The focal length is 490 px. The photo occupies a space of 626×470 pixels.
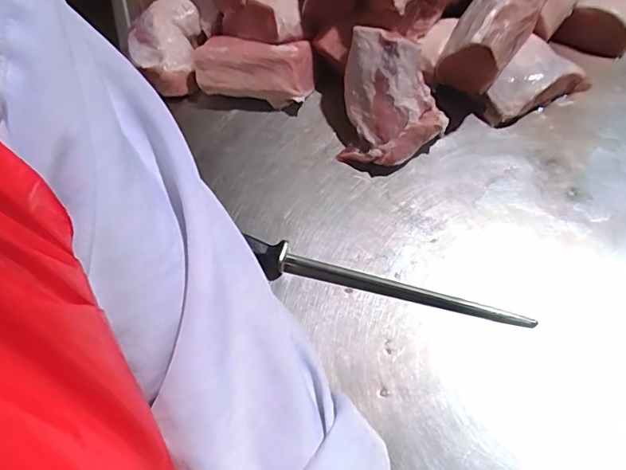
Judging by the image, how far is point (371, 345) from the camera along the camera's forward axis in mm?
564

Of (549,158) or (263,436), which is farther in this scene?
(549,158)

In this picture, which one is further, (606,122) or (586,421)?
(606,122)

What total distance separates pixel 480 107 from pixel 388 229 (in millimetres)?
254

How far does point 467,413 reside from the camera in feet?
1.72

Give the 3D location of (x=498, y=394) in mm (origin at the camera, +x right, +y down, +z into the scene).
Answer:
(203, 174, 530)

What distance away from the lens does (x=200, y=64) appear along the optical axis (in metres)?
0.72

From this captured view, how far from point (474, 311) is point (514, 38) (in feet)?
1.19

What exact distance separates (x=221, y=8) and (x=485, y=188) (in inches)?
18.76

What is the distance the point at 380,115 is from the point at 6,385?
0.56 meters

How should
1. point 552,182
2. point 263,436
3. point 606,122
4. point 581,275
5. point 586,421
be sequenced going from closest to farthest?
point 263,436, point 586,421, point 581,275, point 552,182, point 606,122

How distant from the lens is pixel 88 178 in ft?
0.64

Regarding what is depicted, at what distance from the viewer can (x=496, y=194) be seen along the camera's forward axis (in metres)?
0.67

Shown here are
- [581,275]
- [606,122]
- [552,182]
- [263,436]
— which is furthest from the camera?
[606,122]

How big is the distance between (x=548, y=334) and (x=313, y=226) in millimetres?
309

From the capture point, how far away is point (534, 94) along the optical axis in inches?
27.67

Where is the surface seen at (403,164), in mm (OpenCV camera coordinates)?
(125, -98, 675)

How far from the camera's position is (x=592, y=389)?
0.53 m

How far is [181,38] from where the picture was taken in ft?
2.45

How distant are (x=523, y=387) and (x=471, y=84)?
16.30 inches

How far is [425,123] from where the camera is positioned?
0.66 meters

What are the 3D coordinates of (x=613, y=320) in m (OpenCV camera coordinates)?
(0.348, 0.099, 0.562)
